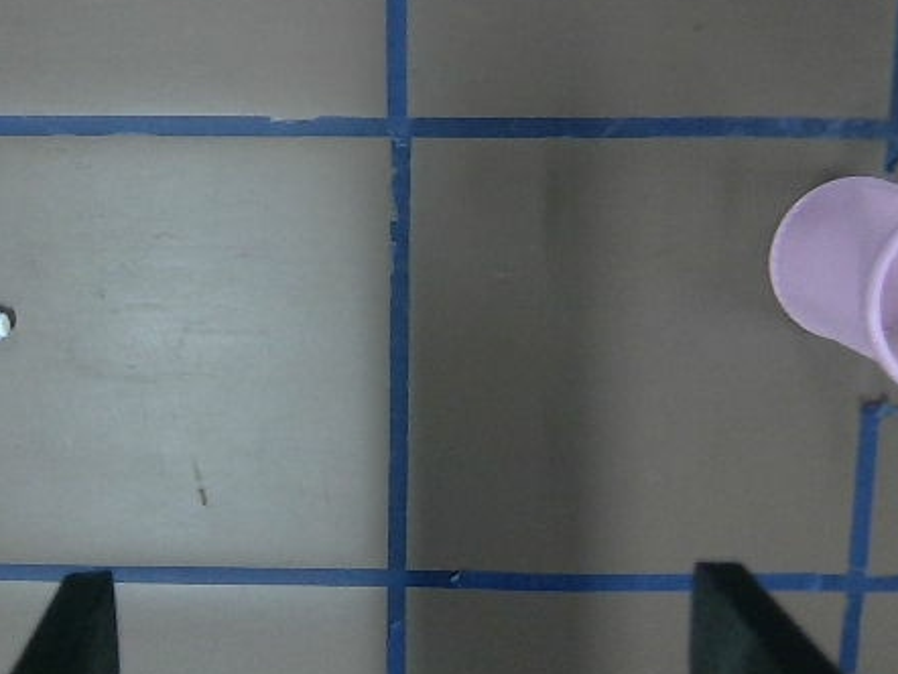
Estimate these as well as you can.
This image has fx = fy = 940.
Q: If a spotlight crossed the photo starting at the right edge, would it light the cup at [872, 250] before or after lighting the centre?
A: before
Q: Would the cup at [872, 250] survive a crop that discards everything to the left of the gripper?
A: yes
